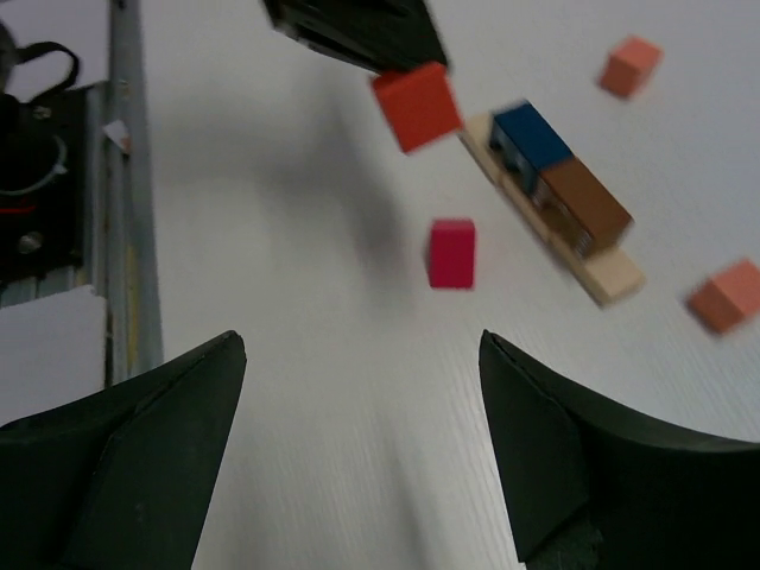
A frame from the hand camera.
Looking through the camera, which side of the red block located at [453, 236] does the red-orange block located at [634, 59] not sit on, left or right?

Left.

If the red-orange block located at [634, 59] tows the orange block located at [416, 100] behind it, which way is the pair heading in the image, left or right?

Right.

If something moved straight from the lens to each object at the same pace, which trip, to the red block located at [453, 236] or the orange block located at [416, 100], would be slower?

The red block.

